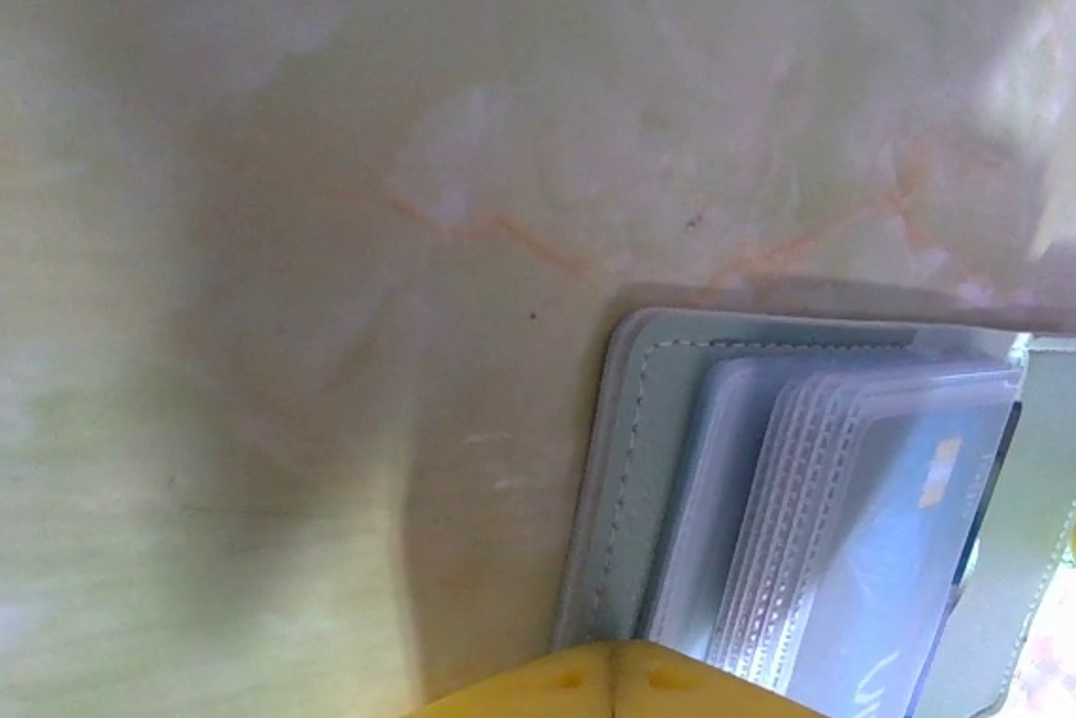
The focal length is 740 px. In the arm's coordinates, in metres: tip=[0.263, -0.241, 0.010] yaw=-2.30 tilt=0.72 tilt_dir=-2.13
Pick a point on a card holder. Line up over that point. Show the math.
Card holder: pixel (642, 441)
Where the gripper would land: (612, 634)
Error right in the image ≈ 0.002 m
Error up in the image ≈ 0.027 m
Image right, in the arm's axes = (cos(yaw), sin(yaw)) = (cos(-2.30), sin(-2.30)) = (-0.666, -0.746)
Image up, in the arm's axes = (-sin(yaw), cos(yaw)) = (0.746, -0.666)
Move = error right × image right + error up × image up = 0.002 × (-0.666, -0.746) + 0.027 × (0.746, -0.666) = (0.019, -0.019) m
New position = tip + move = (0.263, -0.241) + (0.019, -0.019) = (0.282, -0.260) m
Distance to move = √(0.019² + (-0.019)²) = 0.027 m
Already lined up (within 0.02 m)? 0.027 ≥ 0.02, so no
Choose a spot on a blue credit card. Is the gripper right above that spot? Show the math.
Blue credit card: pixel (907, 518)
Where the gripper would land: (612, 634)
Error right in the image ≈ 0.043 m
Error up in the image ≈ 0.008 m
Image right, in the arm's axes = (cos(yaw), sin(yaw)) = (cos(-2.30), sin(-2.30)) = (-0.666, -0.746)
Image up, in the arm's axes = (-sin(yaw), cos(yaw)) = (0.746, -0.666)
Move = error right × image right + error up × image up = 0.043 × (-0.666, -0.746) + 0.008 × (0.746, -0.666) = (-0.023, -0.037) m
New position = tip + move = (0.263, -0.241) + (-0.023, -0.037) = (0.240, -0.278) m
Distance to move = √((-0.023)² + (-0.037)²) = 0.044 m
Lined up (within 0.02 m)? 0.044 ≥ 0.02, so no
